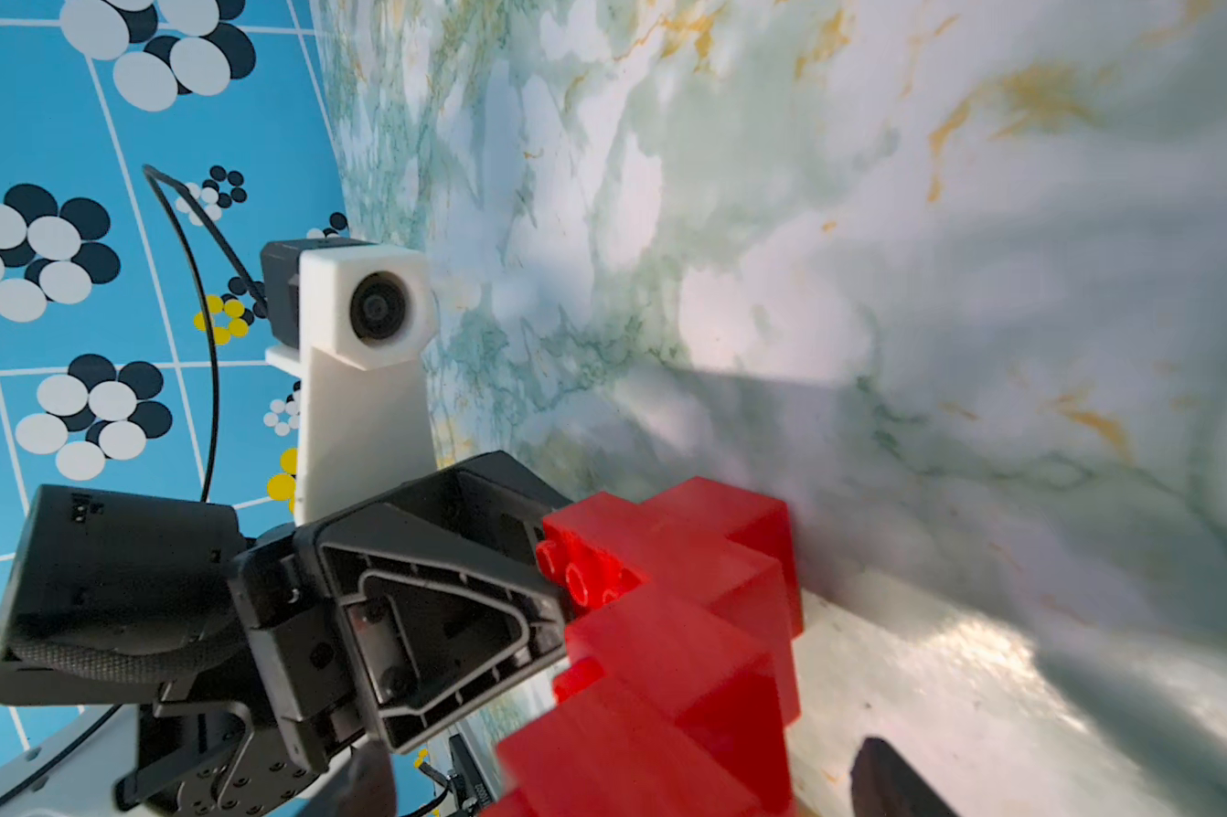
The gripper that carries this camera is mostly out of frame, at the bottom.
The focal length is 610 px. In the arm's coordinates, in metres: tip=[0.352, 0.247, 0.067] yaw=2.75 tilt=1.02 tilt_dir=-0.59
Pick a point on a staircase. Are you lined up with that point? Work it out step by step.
Staircase: pixel (674, 744)
Going straight down, the gripper lands at: (610, 775)
Offset right in the image: about 0.008 m
Offset up in the image: about 0.009 m
Image right, in the arm's axes = (cos(yaw), sin(yaw)) = (cos(2.75), sin(2.75)) = (-0.924, 0.382)
Image up, in the arm's axes = (-sin(yaw), cos(yaw)) = (-0.382, -0.924)
Move = offset right * image right + offset up * image up = 0.008 * (-0.924, 0.382) + 0.009 * (-0.382, -0.924) = (-0.011, -0.005) m
Goal = tip + move = (0.352, 0.247) + (-0.011, -0.005) = (0.341, 0.242) m
Length of the move = sqrt((-0.011)^2 + (-0.005)^2) = 0.012 m
Lined up (within 0.02 m)? 0.012 < 0.02, so yes
